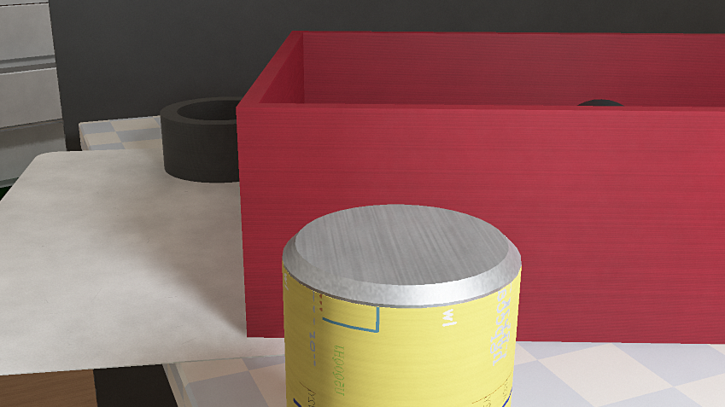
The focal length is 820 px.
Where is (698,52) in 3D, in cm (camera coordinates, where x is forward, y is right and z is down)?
(61.5, 25.2, -11.3)

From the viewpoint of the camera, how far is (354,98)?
2.074 feet

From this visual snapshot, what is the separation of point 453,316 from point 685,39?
468mm

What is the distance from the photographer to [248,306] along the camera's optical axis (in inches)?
16.30

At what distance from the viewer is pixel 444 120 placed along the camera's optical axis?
38.0 cm

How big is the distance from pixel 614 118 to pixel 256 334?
0.205 metres

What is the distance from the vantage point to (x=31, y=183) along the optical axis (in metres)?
0.654

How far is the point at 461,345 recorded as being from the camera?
23.0 cm

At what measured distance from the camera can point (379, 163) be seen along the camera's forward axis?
0.388m

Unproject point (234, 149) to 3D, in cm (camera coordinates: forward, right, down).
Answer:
(65.2, -10.2, -4.3)

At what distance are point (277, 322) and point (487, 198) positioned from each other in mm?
123

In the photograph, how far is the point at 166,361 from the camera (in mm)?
397

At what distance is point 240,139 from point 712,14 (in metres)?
1.085

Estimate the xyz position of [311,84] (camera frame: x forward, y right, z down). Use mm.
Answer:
(629, -39, -92)

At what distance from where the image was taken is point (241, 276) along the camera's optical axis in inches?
19.32

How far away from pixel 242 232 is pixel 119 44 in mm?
605

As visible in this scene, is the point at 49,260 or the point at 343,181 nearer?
the point at 343,181

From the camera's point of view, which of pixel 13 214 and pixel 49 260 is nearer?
pixel 49 260

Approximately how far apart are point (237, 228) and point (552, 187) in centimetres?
24.9

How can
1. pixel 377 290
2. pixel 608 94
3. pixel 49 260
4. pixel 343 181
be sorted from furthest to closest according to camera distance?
pixel 608 94
pixel 49 260
pixel 343 181
pixel 377 290

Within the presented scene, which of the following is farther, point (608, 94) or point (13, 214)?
point (608, 94)

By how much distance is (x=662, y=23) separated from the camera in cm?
122.4

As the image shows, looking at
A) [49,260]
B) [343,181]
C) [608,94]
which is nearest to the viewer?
[343,181]
